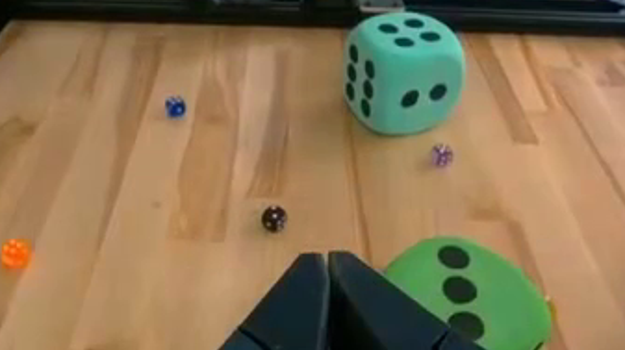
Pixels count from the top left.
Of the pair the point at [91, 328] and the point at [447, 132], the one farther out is the point at [447, 132].
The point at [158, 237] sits 16.9 inches from the camera.
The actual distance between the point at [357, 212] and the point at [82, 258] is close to 7.9 inches.
